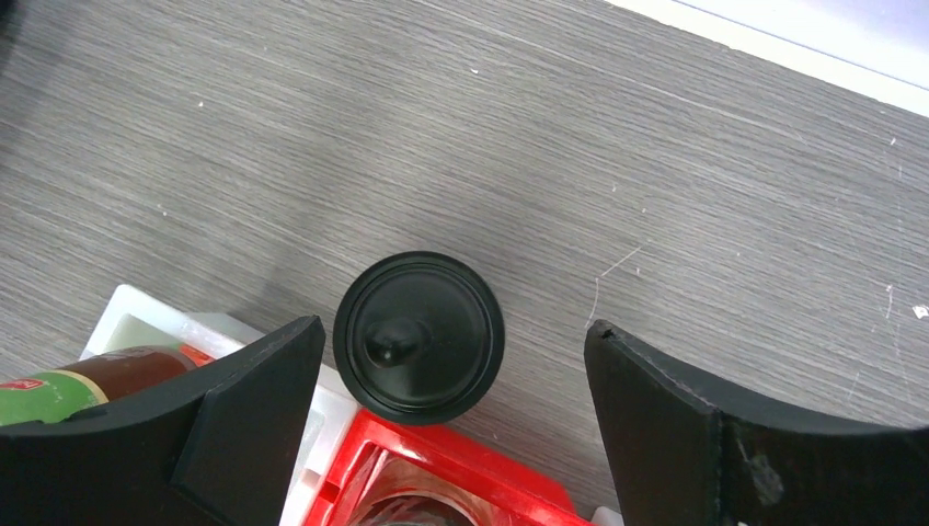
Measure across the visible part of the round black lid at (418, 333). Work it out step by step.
Actual size ≈ 6.0 cm
Edges: (418, 252), (418, 424)
Size in pixels = 424 - 252 = 172 px
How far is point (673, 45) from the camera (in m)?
0.281
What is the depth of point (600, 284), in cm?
27.1
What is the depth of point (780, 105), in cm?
27.4
